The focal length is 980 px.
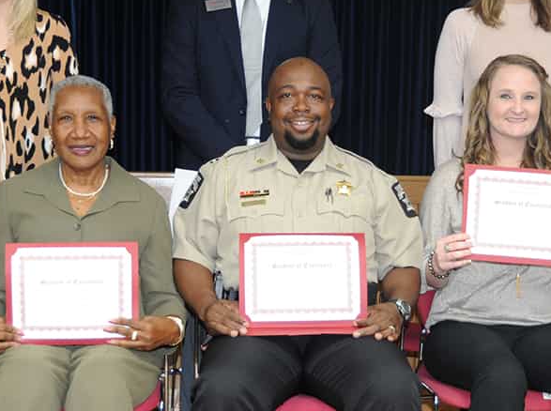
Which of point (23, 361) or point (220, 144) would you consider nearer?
point (23, 361)

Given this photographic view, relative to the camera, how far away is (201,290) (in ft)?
10.2

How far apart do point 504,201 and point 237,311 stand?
91 centimetres

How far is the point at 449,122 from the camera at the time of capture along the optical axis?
379 centimetres

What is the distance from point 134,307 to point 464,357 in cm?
101

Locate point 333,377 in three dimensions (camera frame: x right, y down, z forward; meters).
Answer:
(0.17, 0.51, 2.89)

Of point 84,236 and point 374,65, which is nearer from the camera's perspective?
point 84,236

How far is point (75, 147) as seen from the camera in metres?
3.01

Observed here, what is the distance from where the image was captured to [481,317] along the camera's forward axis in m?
3.19

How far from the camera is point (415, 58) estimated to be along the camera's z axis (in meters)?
7.66

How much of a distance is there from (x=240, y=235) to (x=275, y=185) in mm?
350

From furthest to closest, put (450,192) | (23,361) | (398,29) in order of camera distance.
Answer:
(398,29)
(450,192)
(23,361)

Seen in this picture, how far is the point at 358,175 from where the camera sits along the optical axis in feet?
10.6

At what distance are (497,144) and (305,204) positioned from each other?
2.26ft

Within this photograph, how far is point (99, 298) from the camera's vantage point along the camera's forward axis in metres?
2.83

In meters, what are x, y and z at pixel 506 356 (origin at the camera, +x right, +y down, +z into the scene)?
(0.70, 0.46, 2.94)

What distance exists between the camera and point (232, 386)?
277cm

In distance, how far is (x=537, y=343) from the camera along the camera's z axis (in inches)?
120

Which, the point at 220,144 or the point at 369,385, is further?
the point at 220,144

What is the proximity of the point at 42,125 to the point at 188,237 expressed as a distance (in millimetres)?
714

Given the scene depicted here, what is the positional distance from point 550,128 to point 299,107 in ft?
2.83

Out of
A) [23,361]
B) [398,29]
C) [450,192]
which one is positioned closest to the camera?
[23,361]

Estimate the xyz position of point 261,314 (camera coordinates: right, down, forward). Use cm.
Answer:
(-4, 32, 288)
